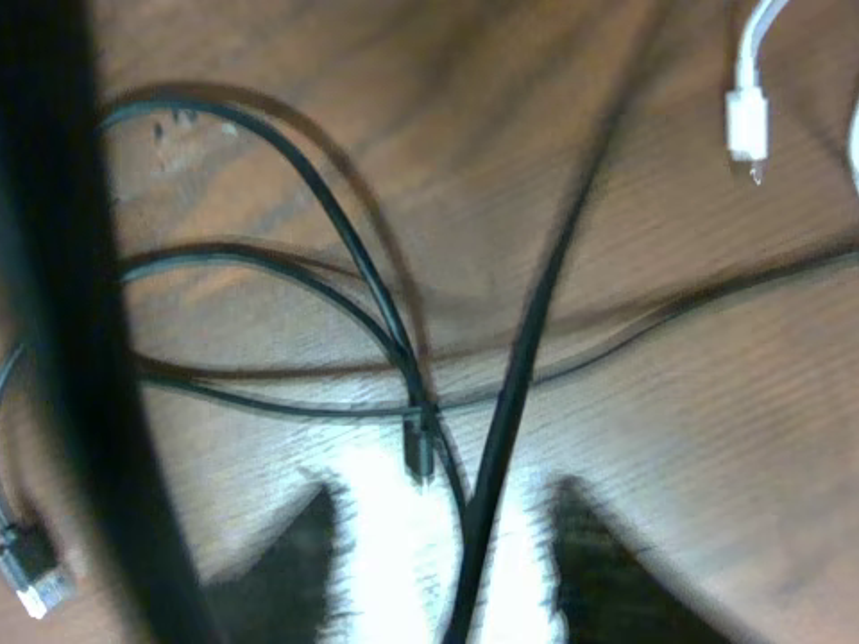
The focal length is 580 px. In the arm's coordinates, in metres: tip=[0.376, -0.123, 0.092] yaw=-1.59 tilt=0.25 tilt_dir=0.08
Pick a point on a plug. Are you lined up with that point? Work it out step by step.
Plug: at (25, 555)
Going straight down, the gripper lands at: (440, 368)
Gap right in the image: about -0.158 m
Gap up in the image: about -0.078 m
Image right, in the arm's axes = (cos(yaw), sin(yaw)) = (cos(-1.59), sin(-1.59)) = (-0.019, -1.000)
Image up, in the arm's axes = (-sin(yaw), cos(yaw)) = (1.000, -0.019)
Move = gap right * image right + gap up * image up = -0.158 * (-0.019, -1.000) + (-0.078) * (1.000, -0.019) = (-0.075, 0.159) m
New position = tip + move = (0.376, -0.123) + (-0.075, 0.159) = (0.301, 0.036) m
Distance to move = sqrt((-0.075)^2 + 0.159^2) = 0.176 m
Lined up (within 0.02 m)? 0.176 >= 0.02, so no
